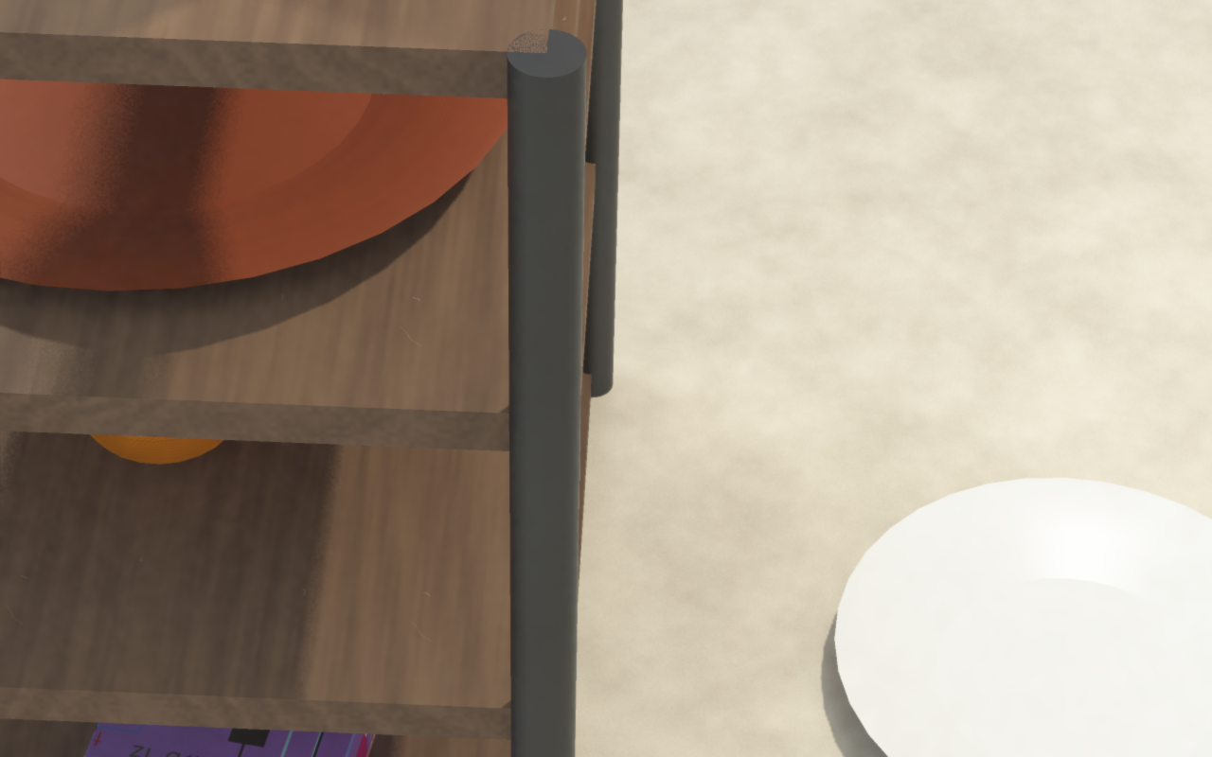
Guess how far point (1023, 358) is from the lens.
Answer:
About 1.57 m from the camera.
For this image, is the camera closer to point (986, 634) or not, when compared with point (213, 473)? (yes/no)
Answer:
no
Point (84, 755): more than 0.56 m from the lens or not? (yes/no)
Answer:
yes
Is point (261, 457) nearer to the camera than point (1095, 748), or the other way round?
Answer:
It's point (261, 457).
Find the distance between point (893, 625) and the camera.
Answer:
I'd estimate 1.41 m.
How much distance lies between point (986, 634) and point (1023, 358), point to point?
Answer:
It's about 0.20 m.
